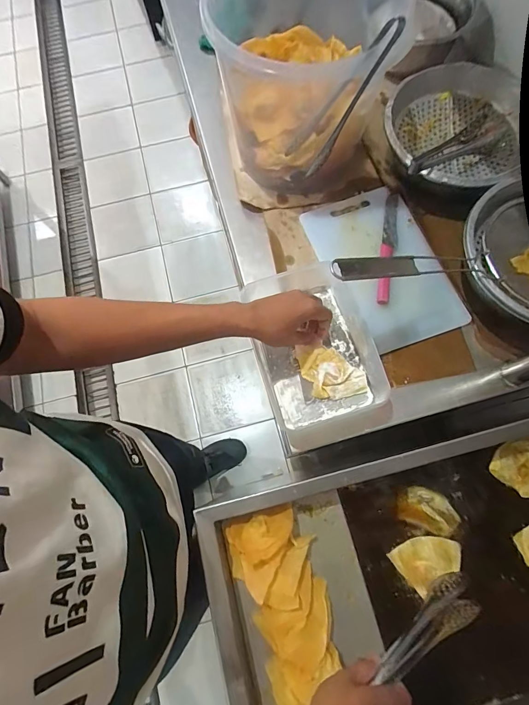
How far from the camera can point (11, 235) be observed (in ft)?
5.91

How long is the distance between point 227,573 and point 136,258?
158.3 centimetres

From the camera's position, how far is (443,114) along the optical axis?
0.69 meters

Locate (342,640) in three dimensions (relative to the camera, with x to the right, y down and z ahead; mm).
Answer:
(121, 446, 558)

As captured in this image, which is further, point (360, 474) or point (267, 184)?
point (267, 184)

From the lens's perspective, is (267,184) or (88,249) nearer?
(267,184)

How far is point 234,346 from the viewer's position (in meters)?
1.54

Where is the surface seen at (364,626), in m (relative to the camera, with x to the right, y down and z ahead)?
(0.156, 0.425, 0.559)

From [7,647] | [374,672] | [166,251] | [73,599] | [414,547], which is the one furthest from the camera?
[166,251]

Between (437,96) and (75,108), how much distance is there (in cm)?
223.4

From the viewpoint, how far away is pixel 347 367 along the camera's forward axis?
577 millimetres

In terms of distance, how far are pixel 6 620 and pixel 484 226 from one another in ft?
2.42

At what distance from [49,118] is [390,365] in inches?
102.26

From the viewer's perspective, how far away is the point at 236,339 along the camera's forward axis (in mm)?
1544

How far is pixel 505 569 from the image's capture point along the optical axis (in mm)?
589

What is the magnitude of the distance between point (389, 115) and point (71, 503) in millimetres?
730

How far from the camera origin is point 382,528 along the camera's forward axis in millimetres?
606

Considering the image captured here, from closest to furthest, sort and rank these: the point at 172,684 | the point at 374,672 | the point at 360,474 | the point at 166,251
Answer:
the point at 374,672 < the point at 360,474 < the point at 172,684 < the point at 166,251

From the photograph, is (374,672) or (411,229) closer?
(374,672)

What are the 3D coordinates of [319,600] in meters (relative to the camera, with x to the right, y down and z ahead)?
(0.083, 0.372, 0.541)

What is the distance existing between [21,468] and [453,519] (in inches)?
25.26

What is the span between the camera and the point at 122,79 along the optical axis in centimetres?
218.5

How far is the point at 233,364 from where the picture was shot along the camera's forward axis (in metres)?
1.53
